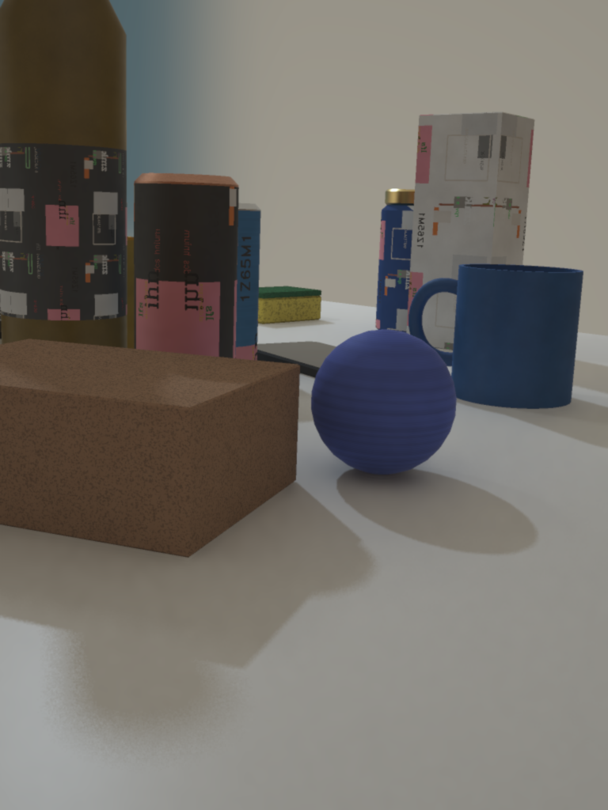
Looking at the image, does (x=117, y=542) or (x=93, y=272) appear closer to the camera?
(x=117, y=542)

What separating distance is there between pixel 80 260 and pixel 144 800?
48.6 cm

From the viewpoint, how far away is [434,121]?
0.820 meters

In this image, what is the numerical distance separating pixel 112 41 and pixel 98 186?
95 mm

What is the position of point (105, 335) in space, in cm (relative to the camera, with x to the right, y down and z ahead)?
(-13.8, -4.8, 65.0)

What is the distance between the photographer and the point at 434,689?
0.786 ft

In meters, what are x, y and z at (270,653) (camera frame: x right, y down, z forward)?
(-0.009, 0.068, 0.255)

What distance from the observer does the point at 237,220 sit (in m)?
0.478

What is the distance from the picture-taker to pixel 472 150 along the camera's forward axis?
2.629 feet

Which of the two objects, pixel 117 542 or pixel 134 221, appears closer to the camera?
pixel 117 542

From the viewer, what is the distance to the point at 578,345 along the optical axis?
90.6cm

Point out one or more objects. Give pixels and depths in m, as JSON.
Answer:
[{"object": "box", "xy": [466, 203], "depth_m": 0.811}, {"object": "can", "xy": [185, 263], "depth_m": 0.459}]

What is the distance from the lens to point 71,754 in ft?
0.675

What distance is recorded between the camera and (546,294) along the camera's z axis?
0.582 m

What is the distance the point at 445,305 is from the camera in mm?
838

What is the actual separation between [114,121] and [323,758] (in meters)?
0.518

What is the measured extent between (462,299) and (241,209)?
0.560ft

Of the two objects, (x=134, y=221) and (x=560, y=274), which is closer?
(x=134, y=221)
